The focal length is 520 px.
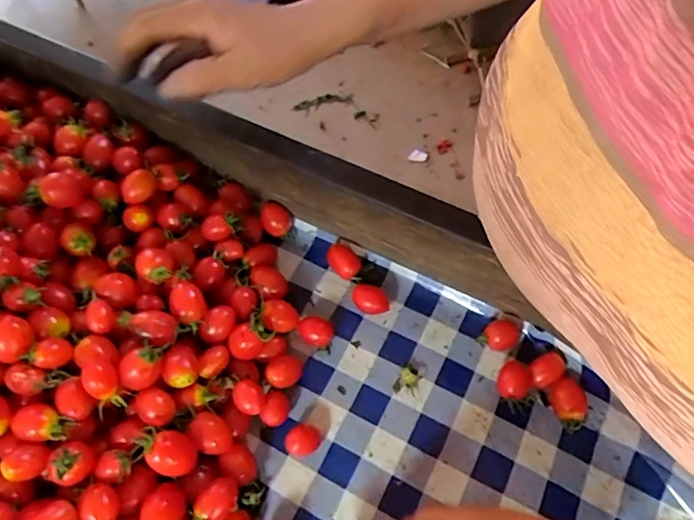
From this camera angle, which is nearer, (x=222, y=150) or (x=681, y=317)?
(x=681, y=317)

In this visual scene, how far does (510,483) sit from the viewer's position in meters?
0.36

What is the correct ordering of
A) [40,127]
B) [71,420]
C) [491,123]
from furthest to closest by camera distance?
[40,127], [71,420], [491,123]

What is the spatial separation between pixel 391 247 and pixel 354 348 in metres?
0.09

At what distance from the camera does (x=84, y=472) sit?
329mm

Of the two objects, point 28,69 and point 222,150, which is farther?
point 28,69

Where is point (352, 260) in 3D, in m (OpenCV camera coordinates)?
(0.004, 0.001, 0.440)

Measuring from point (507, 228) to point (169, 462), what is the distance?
256 millimetres

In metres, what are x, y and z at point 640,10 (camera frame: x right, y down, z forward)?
(0.103, -0.087, 0.183)

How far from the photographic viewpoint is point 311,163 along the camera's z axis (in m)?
0.39

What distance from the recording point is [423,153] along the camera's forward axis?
5.575 ft

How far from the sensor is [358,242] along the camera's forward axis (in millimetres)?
444

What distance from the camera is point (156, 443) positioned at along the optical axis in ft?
1.09

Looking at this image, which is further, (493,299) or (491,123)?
(493,299)

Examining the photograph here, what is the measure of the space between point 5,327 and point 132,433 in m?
0.11

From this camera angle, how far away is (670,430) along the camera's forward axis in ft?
0.68

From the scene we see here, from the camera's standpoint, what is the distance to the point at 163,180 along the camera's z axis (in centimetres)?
43.8

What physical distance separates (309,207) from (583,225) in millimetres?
258

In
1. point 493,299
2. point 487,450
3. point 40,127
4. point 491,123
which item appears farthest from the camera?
point 40,127

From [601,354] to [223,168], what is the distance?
1.129 feet

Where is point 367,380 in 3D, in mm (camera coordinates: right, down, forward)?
(16, 94, 405)

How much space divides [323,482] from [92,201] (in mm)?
283

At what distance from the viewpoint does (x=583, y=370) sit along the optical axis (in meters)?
0.39
